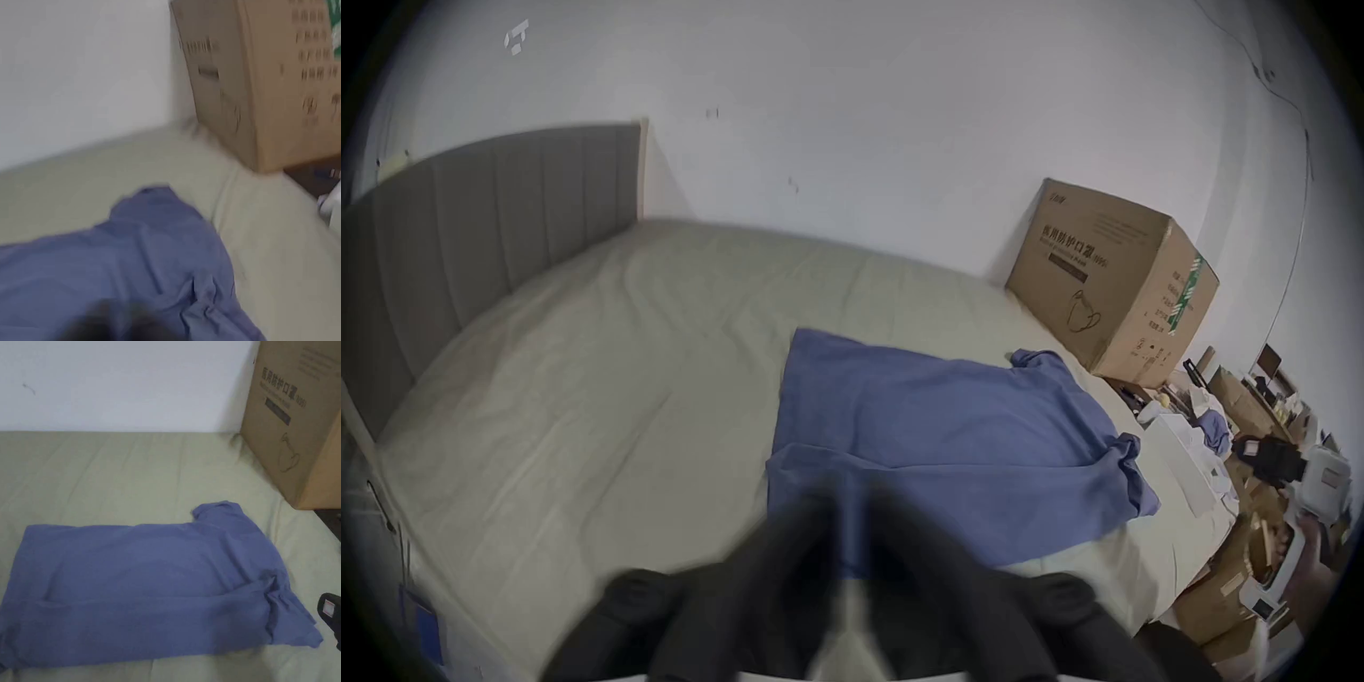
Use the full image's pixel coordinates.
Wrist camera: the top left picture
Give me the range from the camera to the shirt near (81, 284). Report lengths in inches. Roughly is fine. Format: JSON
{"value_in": 16}
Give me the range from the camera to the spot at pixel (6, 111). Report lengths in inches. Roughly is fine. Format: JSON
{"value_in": 41}
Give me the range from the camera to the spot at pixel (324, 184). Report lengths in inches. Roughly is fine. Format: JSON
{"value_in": 21}
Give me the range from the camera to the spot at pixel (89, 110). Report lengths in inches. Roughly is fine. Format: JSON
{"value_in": 43}
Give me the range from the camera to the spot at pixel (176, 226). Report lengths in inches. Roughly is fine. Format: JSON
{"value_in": 18}
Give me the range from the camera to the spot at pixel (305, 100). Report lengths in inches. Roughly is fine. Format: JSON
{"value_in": 23}
